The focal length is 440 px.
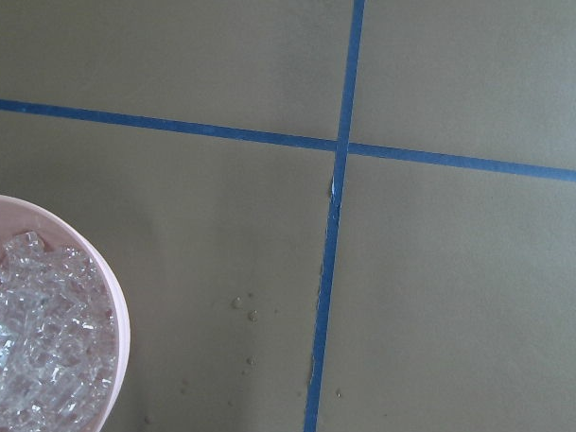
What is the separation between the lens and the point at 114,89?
398 mm

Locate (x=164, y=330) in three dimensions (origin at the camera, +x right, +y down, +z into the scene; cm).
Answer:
(-10.4, 9.6, 36.7)

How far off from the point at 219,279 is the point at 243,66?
194mm

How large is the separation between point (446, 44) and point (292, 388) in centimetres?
33.6

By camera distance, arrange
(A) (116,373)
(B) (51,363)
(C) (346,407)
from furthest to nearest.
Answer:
(C) (346,407), (B) (51,363), (A) (116,373)

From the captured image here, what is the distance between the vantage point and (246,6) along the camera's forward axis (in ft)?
1.34

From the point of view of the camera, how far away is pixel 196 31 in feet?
1.33

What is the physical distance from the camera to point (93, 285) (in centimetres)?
33.7

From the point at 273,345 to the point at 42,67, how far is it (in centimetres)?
32.7

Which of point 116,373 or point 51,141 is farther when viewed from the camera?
point 51,141

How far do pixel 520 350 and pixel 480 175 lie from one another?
0.15 m

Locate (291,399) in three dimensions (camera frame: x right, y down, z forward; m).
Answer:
(0.003, 0.150, 0.360)

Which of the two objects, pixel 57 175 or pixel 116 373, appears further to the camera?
pixel 57 175

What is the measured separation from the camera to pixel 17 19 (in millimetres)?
407

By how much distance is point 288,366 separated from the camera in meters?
0.36

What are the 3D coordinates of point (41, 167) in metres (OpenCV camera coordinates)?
(-0.219, -0.043, 0.387)

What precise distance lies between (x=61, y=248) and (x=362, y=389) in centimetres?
26.8

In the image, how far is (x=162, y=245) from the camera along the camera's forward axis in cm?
37.8

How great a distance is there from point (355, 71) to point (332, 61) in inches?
0.89

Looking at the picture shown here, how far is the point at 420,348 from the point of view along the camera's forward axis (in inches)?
14.42

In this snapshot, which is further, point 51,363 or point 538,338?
point 538,338

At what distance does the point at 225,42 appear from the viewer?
40.4 cm

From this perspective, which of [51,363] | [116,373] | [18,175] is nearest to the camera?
[116,373]
